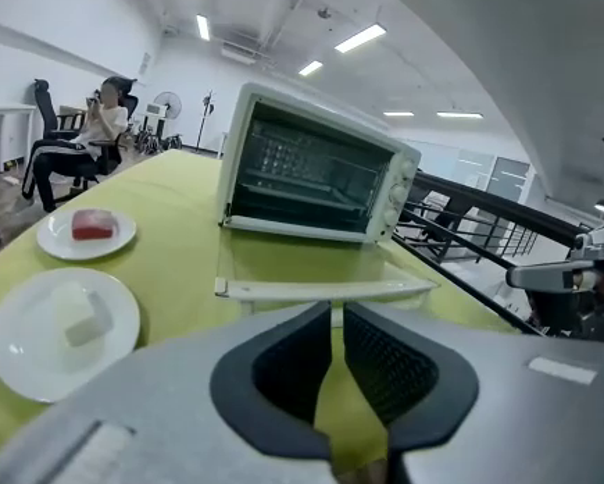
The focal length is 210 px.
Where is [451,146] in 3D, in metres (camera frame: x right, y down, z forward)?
(4.044, -2.490, 4.339)

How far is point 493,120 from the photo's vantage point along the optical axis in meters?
3.158

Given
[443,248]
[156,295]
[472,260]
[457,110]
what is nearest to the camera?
[156,295]

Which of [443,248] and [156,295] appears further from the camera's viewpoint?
[443,248]

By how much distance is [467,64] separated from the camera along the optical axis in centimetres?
106.2

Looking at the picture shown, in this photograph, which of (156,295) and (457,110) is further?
(457,110)

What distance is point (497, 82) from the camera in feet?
3.536

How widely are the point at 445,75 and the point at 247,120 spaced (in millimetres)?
4799

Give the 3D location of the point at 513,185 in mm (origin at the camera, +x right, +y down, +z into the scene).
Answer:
(4762, -1077, 3166)

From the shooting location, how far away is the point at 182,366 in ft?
0.197

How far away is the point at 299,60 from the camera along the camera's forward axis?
447.5 centimetres

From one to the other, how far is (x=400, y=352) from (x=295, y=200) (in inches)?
16.38

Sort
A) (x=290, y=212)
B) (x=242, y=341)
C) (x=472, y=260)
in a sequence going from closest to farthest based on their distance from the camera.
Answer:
(x=242, y=341) → (x=290, y=212) → (x=472, y=260)

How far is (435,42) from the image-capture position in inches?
77.98

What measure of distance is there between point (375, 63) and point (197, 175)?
4.887 metres

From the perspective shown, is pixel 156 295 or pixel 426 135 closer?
pixel 156 295

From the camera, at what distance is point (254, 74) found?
4626mm

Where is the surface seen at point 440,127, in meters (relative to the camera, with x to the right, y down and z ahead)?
(3.905, -3.183, 4.493)

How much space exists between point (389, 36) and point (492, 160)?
378.2 centimetres

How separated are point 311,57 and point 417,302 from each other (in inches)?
238.69

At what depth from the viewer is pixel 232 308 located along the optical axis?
0.252m

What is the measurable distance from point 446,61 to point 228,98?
5.273 metres

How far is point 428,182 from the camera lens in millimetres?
920
